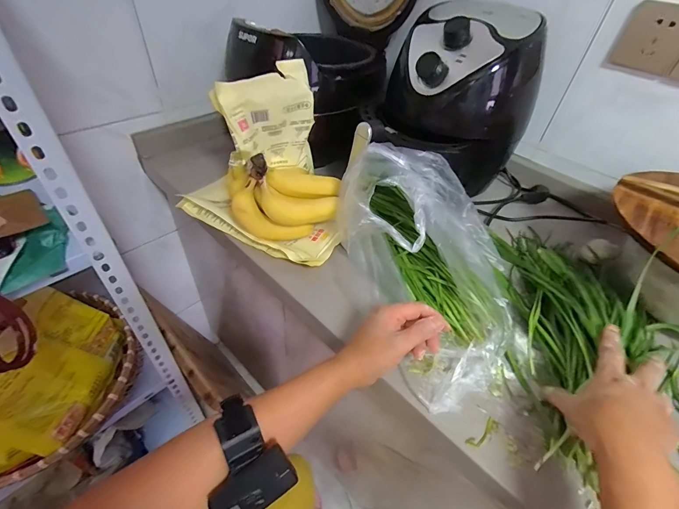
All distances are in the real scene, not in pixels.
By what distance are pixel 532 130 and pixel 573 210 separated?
18.3cm

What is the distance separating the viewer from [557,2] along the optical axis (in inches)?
23.76

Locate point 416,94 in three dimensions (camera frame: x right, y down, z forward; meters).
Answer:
(0.131, -0.271, 0.571)

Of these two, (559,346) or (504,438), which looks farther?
(559,346)

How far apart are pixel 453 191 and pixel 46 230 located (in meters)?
0.561

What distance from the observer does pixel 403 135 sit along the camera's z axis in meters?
0.588

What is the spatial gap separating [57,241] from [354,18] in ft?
2.414

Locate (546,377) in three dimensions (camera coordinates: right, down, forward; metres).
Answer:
(0.260, 0.155, 0.424)

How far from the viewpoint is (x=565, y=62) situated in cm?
62.1

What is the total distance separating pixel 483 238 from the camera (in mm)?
547

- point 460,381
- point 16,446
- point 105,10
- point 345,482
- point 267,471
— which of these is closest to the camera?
point 267,471

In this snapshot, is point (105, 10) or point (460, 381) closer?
point (460, 381)

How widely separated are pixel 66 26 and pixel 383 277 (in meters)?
0.619

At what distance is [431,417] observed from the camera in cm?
38.4

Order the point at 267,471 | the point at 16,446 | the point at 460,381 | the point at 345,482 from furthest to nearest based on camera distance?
the point at 345,482, the point at 16,446, the point at 460,381, the point at 267,471

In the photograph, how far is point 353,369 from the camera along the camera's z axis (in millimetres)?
362

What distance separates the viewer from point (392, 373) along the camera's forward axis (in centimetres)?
40.9

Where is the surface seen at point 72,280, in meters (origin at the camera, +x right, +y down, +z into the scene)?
(-0.587, 0.056, 0.743)

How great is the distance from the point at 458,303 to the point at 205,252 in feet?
2.482

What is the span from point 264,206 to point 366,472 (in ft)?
2.679

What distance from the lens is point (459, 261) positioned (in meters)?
0.455

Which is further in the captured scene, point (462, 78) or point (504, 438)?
point (462, 78)

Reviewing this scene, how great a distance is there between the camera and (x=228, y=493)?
28.1 centimetres
